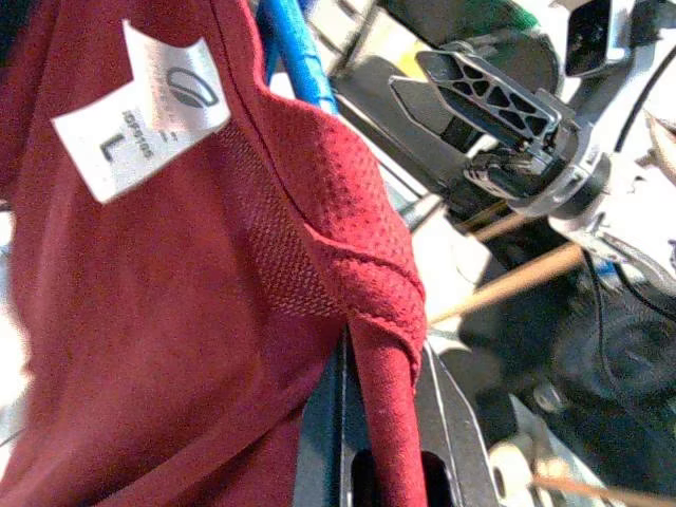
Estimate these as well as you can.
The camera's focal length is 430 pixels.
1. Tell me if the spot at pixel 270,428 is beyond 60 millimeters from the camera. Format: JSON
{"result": true}
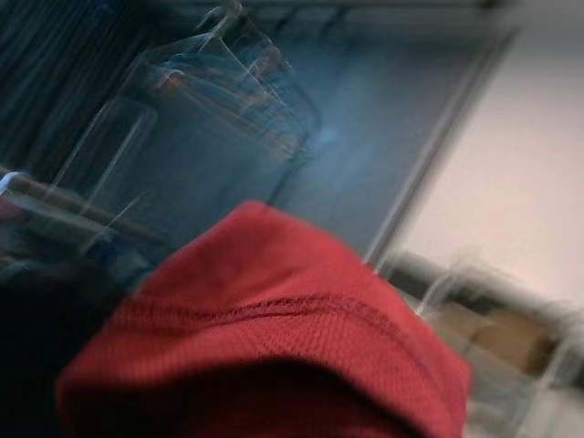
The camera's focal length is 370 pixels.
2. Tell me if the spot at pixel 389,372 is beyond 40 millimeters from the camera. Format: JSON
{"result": true}
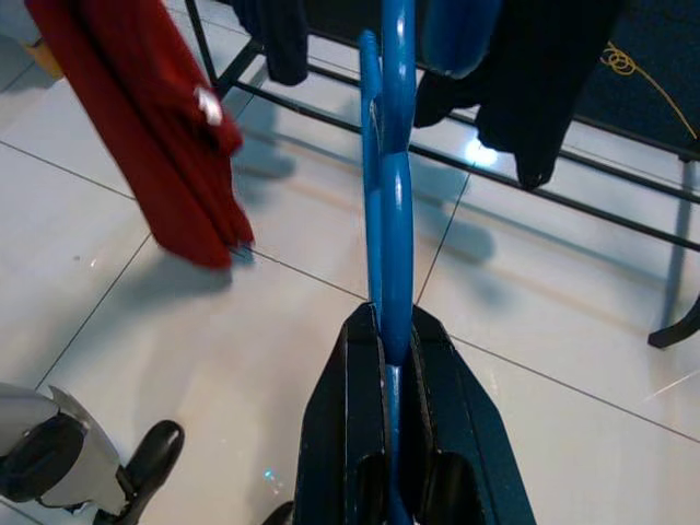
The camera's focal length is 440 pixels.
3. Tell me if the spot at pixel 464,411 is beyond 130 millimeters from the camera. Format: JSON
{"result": false}
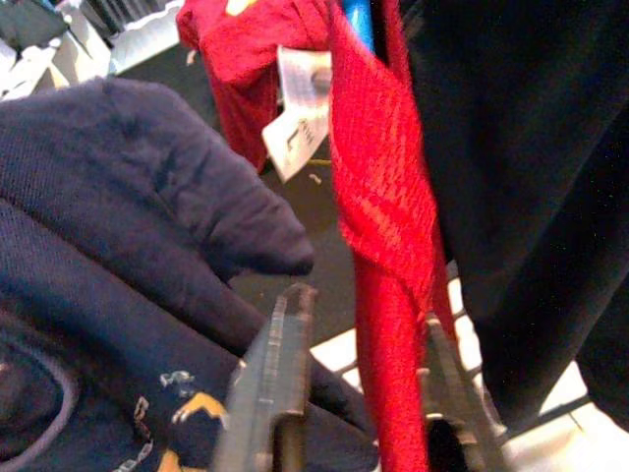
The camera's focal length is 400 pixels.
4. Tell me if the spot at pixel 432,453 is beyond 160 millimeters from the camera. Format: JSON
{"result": false}
